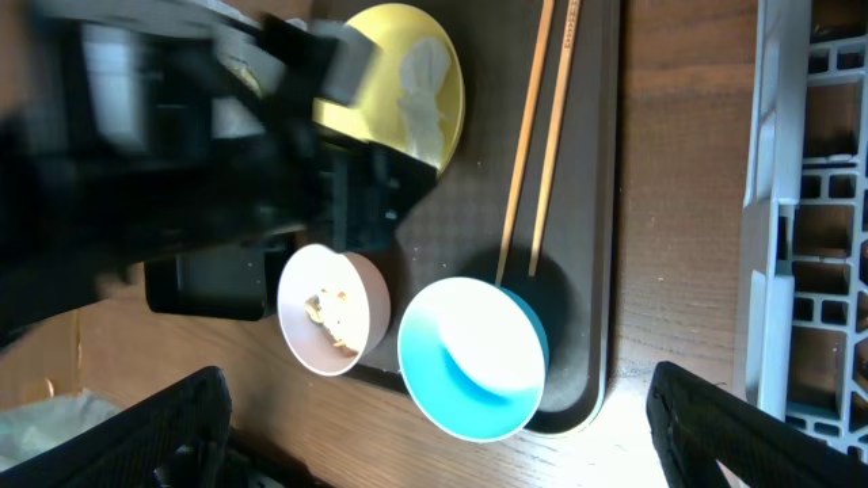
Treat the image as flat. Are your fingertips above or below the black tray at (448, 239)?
Below.
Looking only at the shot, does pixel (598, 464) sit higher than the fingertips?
No.
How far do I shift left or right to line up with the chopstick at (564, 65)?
Right by 9.4 centimeters.
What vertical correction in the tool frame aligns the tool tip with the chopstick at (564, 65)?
Up by 5.6 centimeters.
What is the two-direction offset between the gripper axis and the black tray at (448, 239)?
Right by 1.4 centimeters, then down by 8.2 centimeters.
